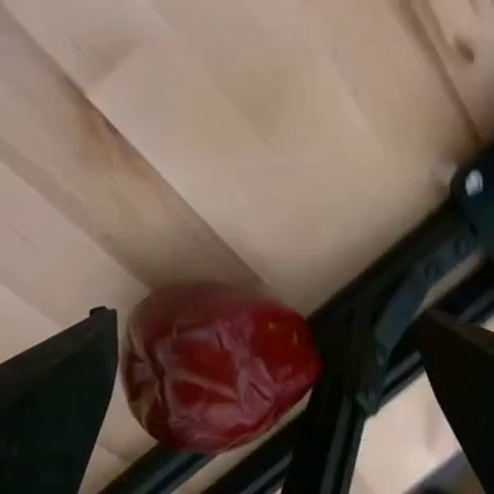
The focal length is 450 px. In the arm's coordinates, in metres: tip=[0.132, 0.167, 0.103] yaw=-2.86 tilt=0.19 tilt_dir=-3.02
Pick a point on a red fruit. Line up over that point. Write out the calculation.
Red fruit: pixel (220, 362)
Spot straight below the gripper: (211, 195)
Offset right in the image ≈ -0.005 m (measured in the arm's xy plane; from this camera angle, the point appears right of the landing spot)
Offset up in the image ≈ -0.053 m
Image right, in the arm's axes = (cos(yaw), sin(yaw)) = (cos(-2.86), sin(-2.86)) = (-0.961, -0.278)
Image up, in the arm's axes = (-sin(yaw), cos(yaw)) = (0.278, -0.961)
Move = offset right × image right + offset up × image up = -0.005 × (-0.961, -0.278) + (-0.053) × (0.278, -0.961) = (-0.010, 0.052) m
Goal = tip + move = (0.132, 0.167) + (-0.010, 0.052) = (0.122, 0.219) m
Length of the move = √((-0.010)² + 0.052²) = 0.053 m
Lined up already (within 0.02 m)? 0.053 ≥ 0.02, so no
